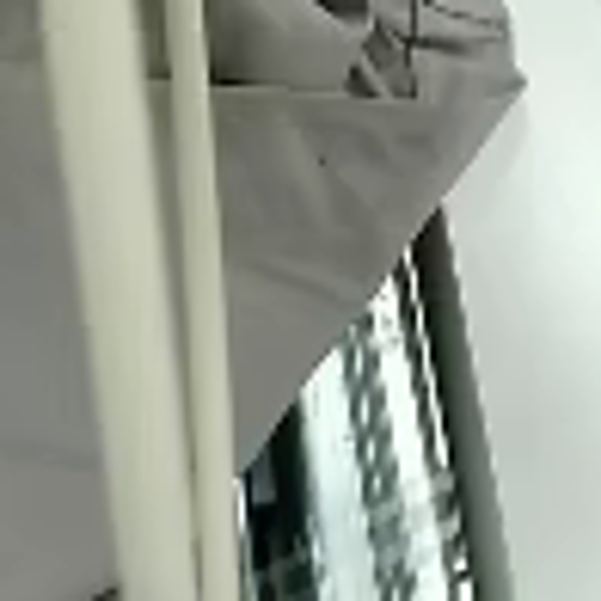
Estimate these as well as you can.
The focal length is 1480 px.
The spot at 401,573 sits 32.1 cm from the camera.
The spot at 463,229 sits 35.8 cm from the camera.
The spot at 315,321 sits 31.8 cm from the camera.
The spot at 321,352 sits 31.8 cm from the camera.
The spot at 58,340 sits 29.6 cm from the camera.
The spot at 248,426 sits 30.5 cm from the camera.
